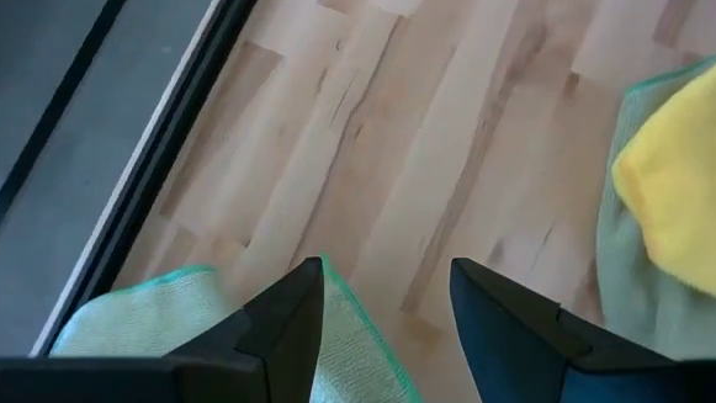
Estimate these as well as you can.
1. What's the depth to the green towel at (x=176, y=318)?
238 mm
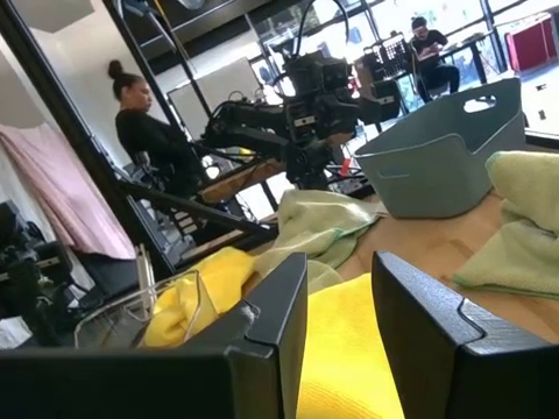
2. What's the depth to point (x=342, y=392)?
231 mm
